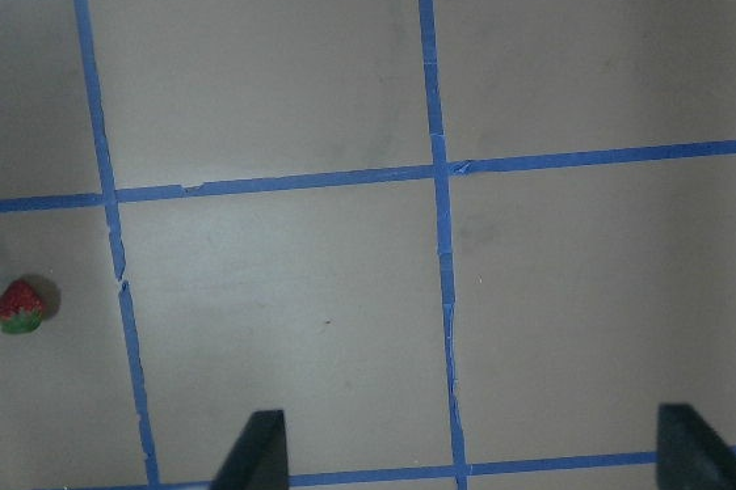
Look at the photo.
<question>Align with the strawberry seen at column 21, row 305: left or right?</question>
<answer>Left</answer>
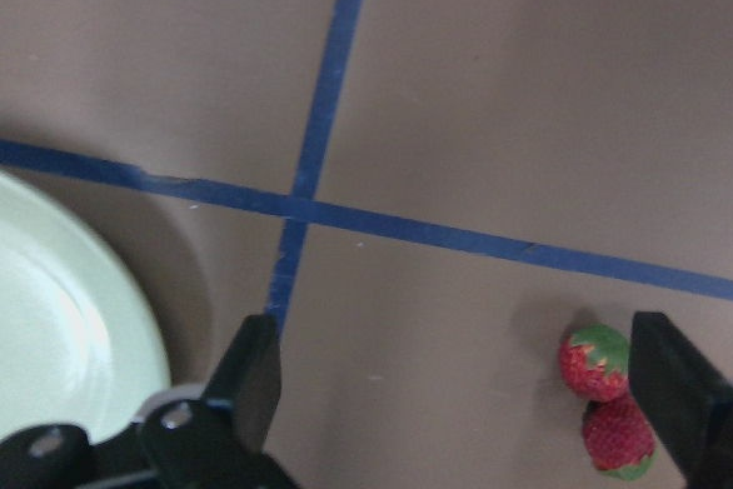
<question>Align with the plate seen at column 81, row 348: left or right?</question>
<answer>Left</answer>
